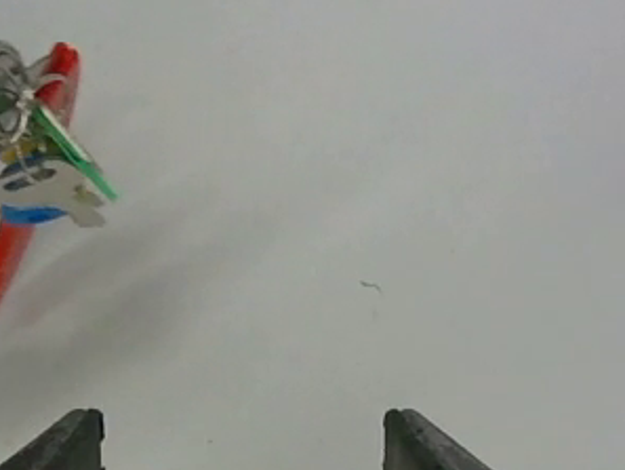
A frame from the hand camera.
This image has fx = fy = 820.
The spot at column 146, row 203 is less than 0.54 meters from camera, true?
Yes.
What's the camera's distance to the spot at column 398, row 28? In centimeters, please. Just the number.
40.0
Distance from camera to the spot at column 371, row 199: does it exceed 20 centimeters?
Yes.
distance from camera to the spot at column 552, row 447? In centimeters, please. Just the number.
34.1
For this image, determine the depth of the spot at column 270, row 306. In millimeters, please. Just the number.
335
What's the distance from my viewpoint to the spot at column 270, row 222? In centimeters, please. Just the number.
34.9
